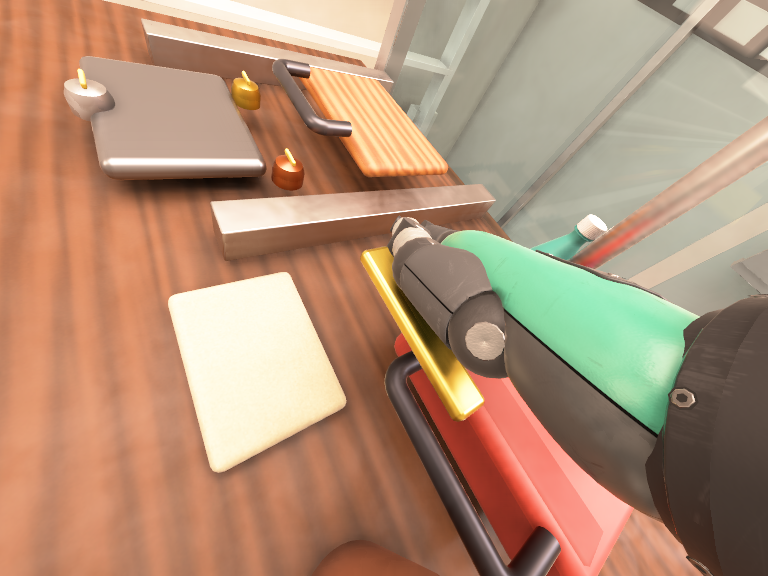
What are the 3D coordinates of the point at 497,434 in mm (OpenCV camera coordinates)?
(72, 93, 181)

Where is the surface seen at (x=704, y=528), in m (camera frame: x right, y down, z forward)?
(0.052, 0.039, 0.046)

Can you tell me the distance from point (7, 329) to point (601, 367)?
325 mm

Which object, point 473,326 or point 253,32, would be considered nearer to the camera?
point 473,326

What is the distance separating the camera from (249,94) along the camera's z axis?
1.165ft

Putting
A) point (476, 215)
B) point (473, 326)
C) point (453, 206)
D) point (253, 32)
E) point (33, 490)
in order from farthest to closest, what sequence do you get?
point (253, 32) → point (476, 215) → point (453, 206) → point (33, 490) → point (473, 326)

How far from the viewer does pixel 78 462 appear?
17.0 cm

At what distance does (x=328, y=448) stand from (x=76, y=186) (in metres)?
0.32

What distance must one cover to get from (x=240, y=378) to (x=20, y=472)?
116mm

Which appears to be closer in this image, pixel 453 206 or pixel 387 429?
pixel 387 429

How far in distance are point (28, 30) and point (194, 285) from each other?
414 mm

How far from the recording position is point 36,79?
0.31 meters

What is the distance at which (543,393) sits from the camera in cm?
7.2

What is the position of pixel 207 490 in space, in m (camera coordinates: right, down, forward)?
(-0.113, 0.130, 0.183)

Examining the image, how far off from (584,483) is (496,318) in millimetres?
175

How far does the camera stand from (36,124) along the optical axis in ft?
0.92

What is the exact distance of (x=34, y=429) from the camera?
17.0cm

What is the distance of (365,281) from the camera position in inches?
12.74

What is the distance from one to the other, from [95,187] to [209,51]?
0.28 metres

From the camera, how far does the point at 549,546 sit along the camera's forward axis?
153 mm

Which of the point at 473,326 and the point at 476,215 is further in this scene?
the point at 476,215

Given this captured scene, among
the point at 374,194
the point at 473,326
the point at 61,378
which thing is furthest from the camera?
the point at 374,194

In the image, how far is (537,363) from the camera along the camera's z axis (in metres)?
0.07
